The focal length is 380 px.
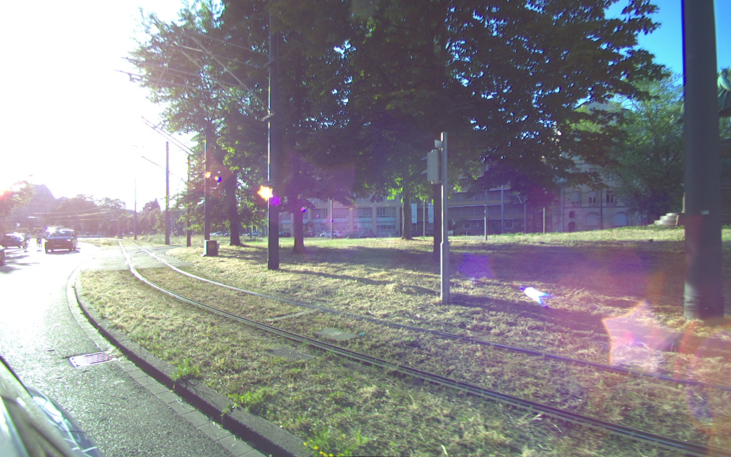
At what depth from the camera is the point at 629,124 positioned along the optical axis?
8.46m

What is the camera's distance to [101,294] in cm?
931

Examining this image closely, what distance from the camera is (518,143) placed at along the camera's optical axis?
1024 centimetres

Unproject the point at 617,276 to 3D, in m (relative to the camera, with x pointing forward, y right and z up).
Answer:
(8.44, 5.73, -1.07)

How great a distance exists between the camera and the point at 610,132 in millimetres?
9330

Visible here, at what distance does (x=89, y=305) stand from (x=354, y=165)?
357 inches

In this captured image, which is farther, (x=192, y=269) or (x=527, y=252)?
(x=192, y=269)

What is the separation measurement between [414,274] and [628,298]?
477 cm

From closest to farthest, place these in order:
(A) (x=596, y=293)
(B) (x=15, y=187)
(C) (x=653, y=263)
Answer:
(A) (x=596, y=293)
(C) (x=653, y=263)
(B) (x=15, y=187)

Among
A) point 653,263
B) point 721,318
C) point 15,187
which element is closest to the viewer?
point 721,318

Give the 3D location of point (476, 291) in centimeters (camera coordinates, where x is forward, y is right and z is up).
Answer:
(767, 235, -127)

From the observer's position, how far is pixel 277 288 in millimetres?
10066

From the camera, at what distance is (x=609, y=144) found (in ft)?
27.7

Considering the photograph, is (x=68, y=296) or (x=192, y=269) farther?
(x=192, y=269)

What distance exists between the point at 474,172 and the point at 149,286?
20.4 metres

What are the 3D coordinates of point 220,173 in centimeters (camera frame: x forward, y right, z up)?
(2369, -871, 329)

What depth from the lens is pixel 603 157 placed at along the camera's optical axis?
392 inches

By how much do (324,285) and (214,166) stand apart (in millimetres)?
16375

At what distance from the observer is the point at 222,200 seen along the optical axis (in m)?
23.3

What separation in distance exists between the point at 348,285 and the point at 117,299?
5.07m

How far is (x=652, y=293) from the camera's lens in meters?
6.88

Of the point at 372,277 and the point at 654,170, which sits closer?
the point at 372,277

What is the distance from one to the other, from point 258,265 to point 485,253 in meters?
9.10
